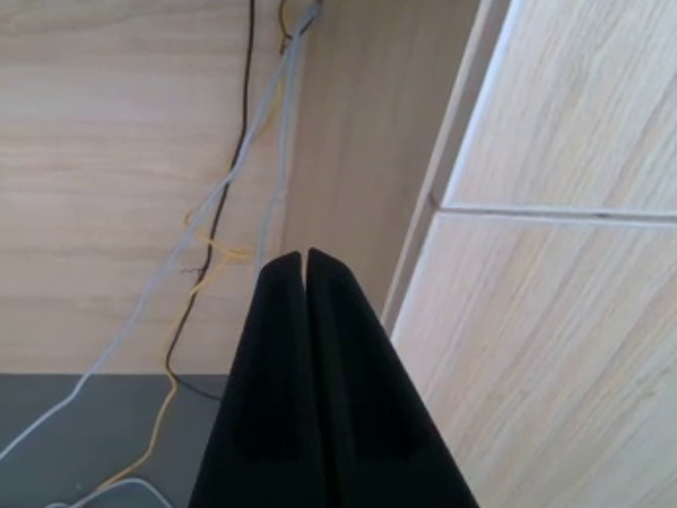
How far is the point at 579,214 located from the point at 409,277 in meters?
0.10

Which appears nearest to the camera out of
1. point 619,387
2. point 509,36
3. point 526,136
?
point 509,36

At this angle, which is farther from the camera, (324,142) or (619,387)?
(324,142)

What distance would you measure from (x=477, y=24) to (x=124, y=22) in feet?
1.87

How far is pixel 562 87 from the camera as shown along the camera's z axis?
33.1 centimetres

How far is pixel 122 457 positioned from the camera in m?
1.08

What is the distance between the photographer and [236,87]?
827 millimetres

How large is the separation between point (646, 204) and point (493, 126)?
117 mm

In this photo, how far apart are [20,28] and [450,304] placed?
62.4 cm

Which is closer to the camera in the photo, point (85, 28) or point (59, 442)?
point (85, 28)

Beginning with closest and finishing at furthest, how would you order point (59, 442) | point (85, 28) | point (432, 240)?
point (432, 240) < point (85, 28) < point (59, 442)

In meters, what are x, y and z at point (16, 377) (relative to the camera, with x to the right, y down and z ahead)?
(-0.599, 0.233, 1.150)

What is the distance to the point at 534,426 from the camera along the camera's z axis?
558 mm

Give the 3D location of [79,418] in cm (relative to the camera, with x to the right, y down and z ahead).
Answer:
(-46.2, 29.9, 111.4)

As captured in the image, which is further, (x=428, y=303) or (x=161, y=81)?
(x=161, y=81)

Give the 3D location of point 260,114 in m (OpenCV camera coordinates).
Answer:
(-0.099, -0.174, 0.839)

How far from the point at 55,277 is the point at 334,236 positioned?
0.61 meters

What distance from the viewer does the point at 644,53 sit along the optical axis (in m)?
0.33

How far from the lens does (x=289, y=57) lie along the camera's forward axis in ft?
2.54

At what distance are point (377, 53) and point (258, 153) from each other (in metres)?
0.43

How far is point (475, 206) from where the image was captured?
377mm

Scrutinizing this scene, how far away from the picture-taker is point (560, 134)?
35.1 cm

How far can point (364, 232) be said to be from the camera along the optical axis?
0.49m
